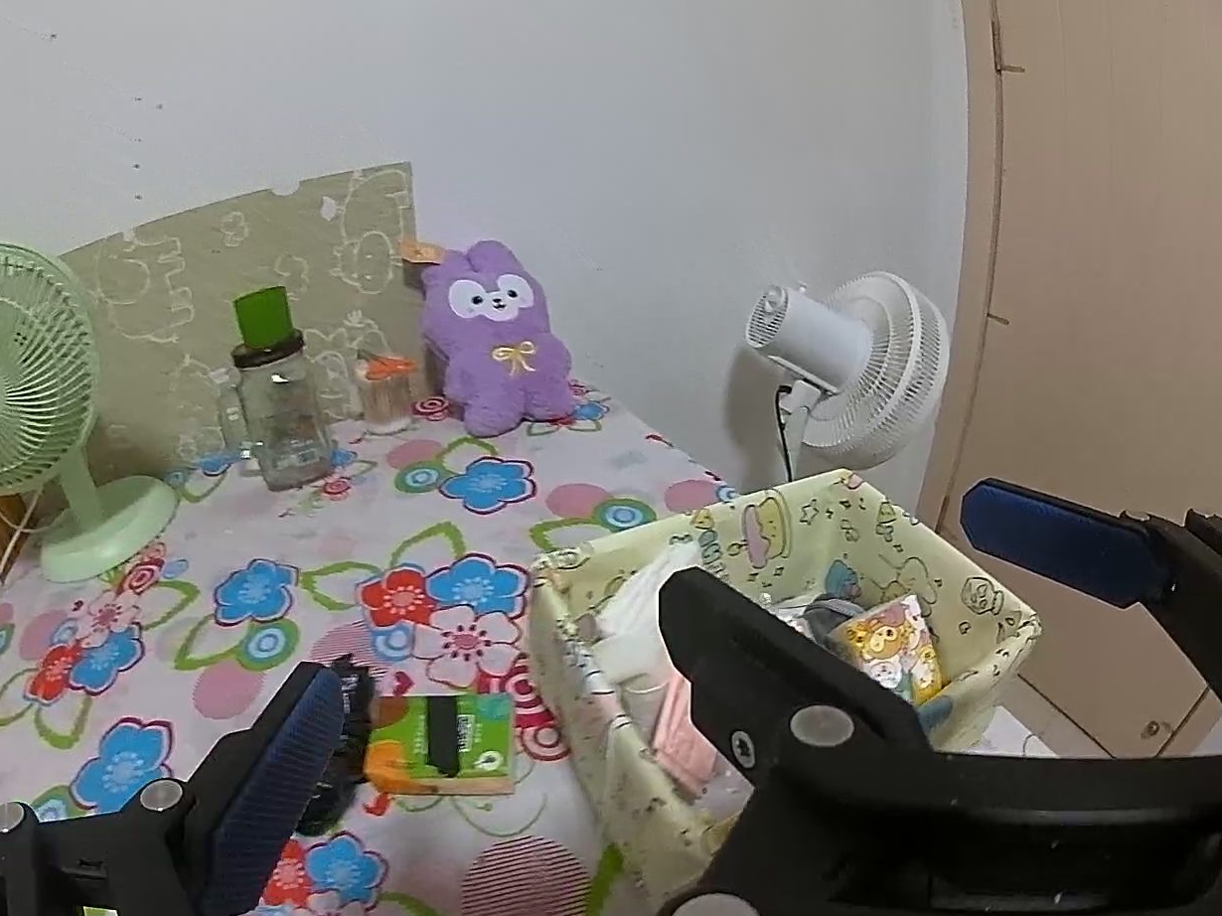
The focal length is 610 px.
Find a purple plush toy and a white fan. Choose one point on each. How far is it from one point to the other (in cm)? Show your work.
Purple plush toy: at (483, 318), depth ~ 59.7 cm
White fan: at (863, 354), depth ~ 72.6 cm
Difference in the image plane ~ 48.2 cm
Depth difference = 72.6 - 59.7 = 12.9 cm
Straight-line distance = sqrt(difference in the image plane**2 + depth difference**2) = sqrt(48.2**2 + 12.9**2) = 49.9 cm
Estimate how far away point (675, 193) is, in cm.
73.0
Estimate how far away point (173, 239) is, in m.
0.508
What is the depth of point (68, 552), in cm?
45.0
